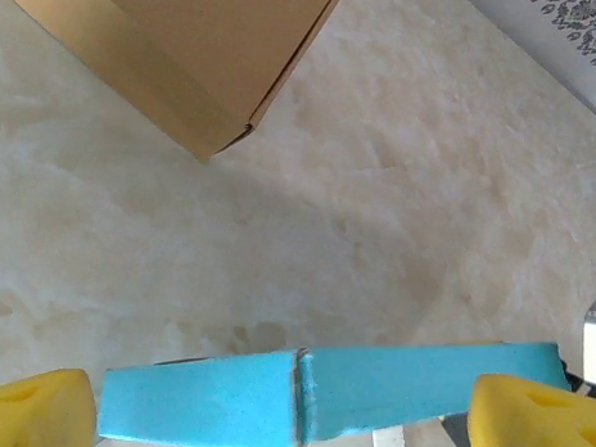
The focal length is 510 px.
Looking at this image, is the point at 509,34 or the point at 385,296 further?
the point at 509,34

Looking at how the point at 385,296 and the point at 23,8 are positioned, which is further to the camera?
the point at 385,296

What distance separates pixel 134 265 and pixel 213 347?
0.220 ft

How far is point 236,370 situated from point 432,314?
0.29 meters

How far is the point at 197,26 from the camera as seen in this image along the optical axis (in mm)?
271

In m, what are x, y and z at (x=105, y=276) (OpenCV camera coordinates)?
(-0.102, 0.028, 0.265)

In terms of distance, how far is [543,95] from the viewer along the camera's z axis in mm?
637

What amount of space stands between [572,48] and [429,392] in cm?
61.5

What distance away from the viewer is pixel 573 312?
566 mm

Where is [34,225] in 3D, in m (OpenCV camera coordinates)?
(-0.133, 0.001, 0.248)

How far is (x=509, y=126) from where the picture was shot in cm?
56.4

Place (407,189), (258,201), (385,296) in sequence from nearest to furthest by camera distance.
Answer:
(258,201)
(385,296)
(407,189)

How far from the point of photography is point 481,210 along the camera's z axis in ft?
1.62

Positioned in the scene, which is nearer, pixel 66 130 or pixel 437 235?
pixel 66 130

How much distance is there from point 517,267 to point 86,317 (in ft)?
1.37

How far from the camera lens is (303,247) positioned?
352mm

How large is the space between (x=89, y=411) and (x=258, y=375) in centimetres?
6.5

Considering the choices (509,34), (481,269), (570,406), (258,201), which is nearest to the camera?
(570,406)

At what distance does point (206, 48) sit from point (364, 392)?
19.8 cm

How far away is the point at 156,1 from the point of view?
0.26 meters

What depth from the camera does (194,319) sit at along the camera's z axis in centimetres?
29.1

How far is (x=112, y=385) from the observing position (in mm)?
214

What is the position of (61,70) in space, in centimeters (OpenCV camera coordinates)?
(-13.1, -8.5, 27.1)
